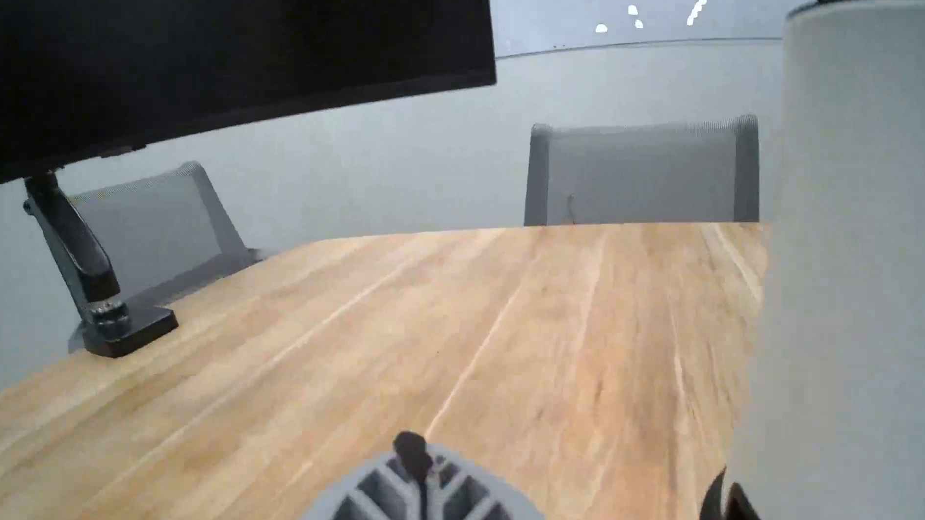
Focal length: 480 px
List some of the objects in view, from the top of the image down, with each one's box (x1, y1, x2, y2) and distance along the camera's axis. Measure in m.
1. gray mesh chair: [525, 115, 759, 225]; 0.871 m
2. gray mesh chair: [70, 162, 260, 305]; 1.081 m
3. black monitor arm: [24, 172, 178, 357]; 0.556 m

